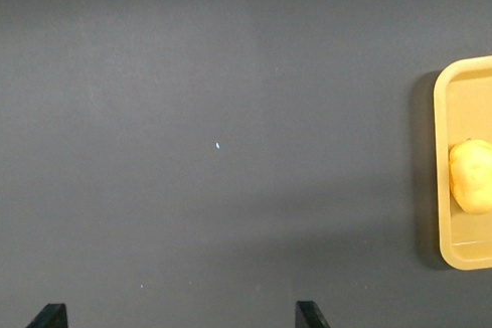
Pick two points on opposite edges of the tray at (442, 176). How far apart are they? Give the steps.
True size ≈ 26.8 cm
Edges: (479, 57), (479, 269)
Apparent size = 269 - 57 = 212 px
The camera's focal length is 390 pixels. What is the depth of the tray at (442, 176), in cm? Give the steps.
Depth = focal length * true size / apparent size = 390 * 26.8 / 212 = 49.3 cm
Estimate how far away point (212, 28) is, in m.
0.487
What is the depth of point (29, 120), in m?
0.508
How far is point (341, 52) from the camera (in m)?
0.489
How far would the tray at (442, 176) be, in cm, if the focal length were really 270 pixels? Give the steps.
Depth = focal length * true size / apparent size = 270 * 26.8 / 212 = 34.1 cm
